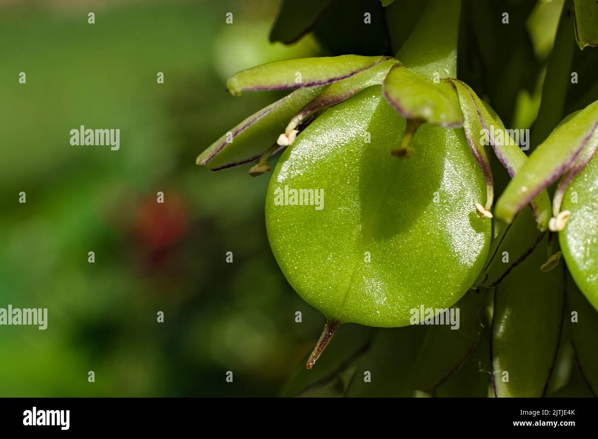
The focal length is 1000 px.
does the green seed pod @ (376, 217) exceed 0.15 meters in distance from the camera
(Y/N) N
